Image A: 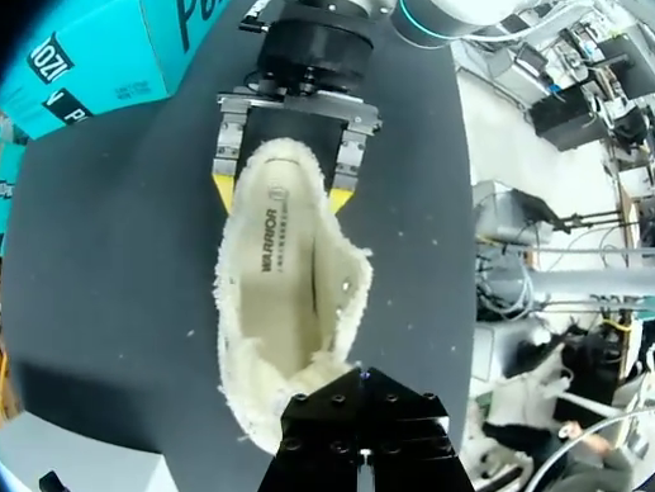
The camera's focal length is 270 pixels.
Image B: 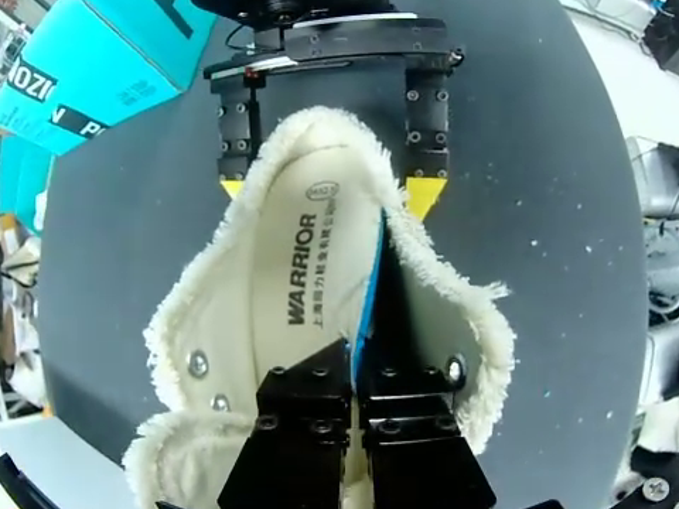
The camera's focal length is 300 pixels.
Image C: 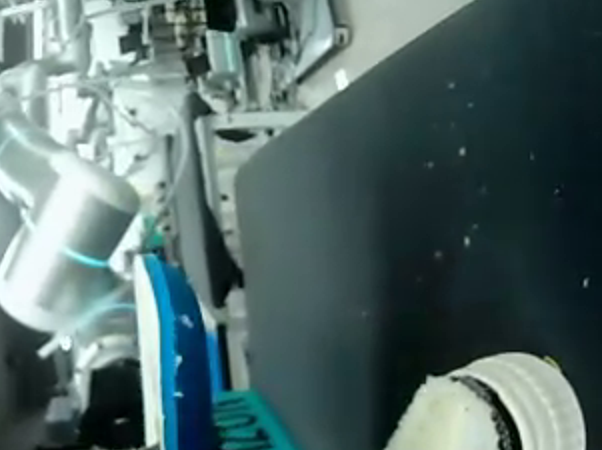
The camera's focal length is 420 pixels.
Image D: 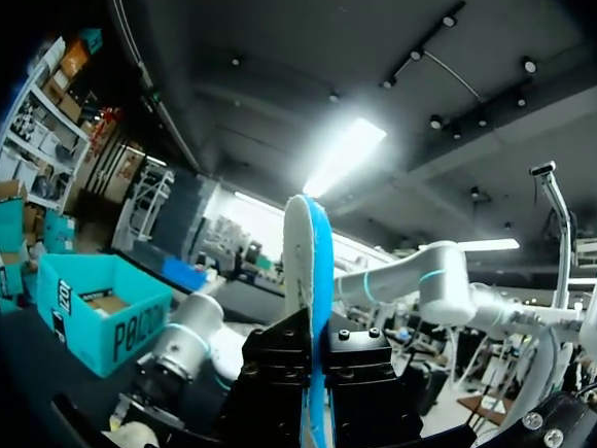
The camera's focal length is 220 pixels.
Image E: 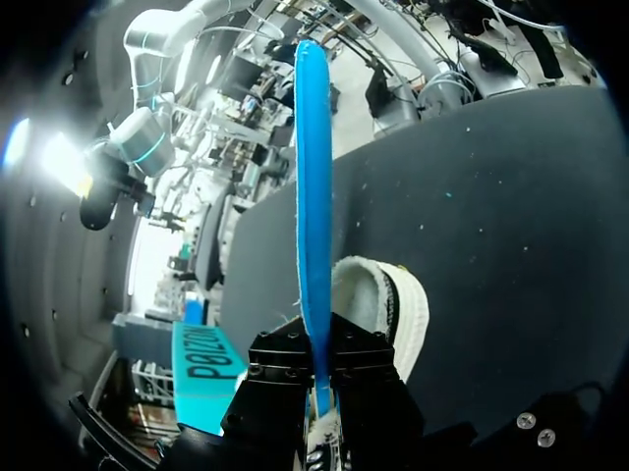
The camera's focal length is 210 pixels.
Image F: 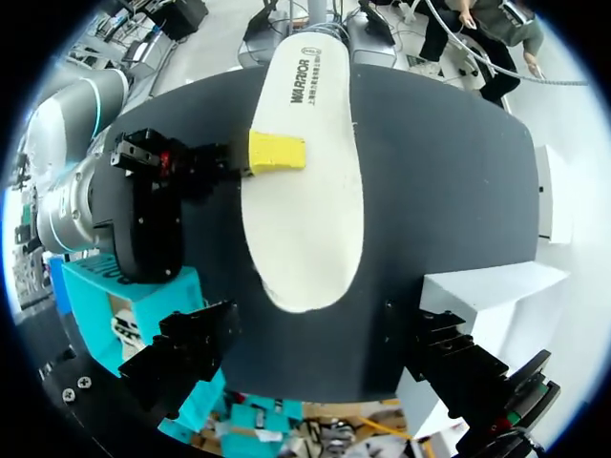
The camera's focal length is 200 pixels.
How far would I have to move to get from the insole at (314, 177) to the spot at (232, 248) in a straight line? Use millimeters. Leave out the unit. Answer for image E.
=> 633
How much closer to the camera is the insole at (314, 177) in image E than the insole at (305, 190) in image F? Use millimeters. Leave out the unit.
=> 69
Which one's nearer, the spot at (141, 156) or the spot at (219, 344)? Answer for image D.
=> spot at (219, 344)
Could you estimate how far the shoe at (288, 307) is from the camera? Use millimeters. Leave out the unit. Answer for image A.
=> 217
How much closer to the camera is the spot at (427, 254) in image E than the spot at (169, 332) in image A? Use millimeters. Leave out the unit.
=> 62
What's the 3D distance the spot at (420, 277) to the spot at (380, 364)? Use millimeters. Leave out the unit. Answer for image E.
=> 90
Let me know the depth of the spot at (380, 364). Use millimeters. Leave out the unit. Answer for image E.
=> 73
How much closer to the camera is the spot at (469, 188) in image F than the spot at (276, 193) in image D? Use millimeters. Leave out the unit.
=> 4689
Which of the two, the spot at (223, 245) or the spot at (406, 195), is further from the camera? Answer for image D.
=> spot at (223, 245)
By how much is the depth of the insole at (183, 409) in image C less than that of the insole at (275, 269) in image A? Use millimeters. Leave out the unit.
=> 135
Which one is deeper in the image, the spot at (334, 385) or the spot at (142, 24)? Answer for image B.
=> spot at (142, 24)
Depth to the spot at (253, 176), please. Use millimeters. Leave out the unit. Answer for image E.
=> 3028
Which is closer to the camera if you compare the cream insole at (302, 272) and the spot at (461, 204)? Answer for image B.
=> cream insole at (302, 272)
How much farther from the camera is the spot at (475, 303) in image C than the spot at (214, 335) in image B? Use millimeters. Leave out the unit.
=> 94
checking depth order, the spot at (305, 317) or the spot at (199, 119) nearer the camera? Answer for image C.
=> spot at (305, 317)
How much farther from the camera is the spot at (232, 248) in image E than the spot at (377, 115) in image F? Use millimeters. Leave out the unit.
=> 363
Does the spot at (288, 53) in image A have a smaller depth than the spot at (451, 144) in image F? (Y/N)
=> Y
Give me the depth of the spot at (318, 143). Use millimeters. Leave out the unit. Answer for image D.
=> 3136
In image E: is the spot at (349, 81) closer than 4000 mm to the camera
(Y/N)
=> Y
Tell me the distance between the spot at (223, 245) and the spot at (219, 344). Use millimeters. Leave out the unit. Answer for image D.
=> 4392
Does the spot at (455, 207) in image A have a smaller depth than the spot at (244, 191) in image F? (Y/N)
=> N
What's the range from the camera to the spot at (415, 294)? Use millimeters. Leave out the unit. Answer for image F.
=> 293
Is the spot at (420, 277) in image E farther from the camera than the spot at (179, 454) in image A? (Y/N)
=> N
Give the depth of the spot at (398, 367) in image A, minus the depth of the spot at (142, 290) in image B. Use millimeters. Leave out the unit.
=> 59
